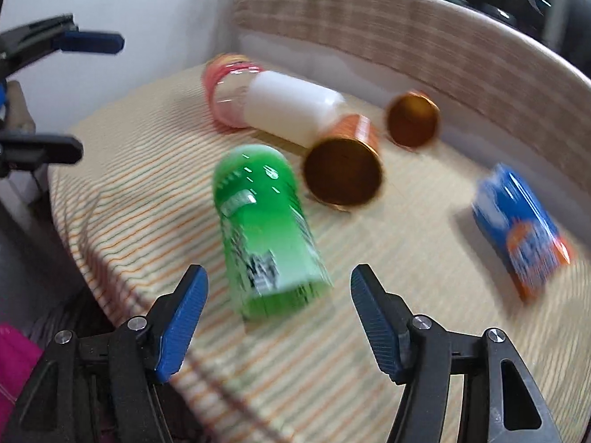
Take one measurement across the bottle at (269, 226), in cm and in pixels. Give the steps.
True span ~ 5.4 cm
Edge pixels: (223, 243), (303, 215)
Apparent span = sqrt((303 - 223)**2 + (243 - 215)**2) = 85 px
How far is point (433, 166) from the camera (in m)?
0.29
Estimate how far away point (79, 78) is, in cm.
38.2
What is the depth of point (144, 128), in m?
0.34
